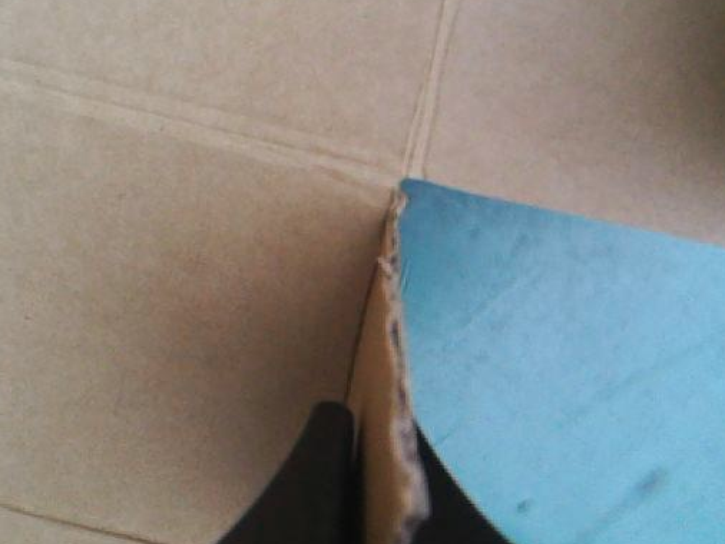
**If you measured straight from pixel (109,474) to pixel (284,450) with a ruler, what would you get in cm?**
It's about 4.7cm.

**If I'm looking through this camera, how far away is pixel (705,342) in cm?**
About 19.7cm.

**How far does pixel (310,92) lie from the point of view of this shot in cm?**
It's roughly 17.3cm from the lens.

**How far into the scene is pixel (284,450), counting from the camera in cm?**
Maybe 19.3cm.

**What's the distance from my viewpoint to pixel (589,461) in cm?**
20.3cm from the camera.

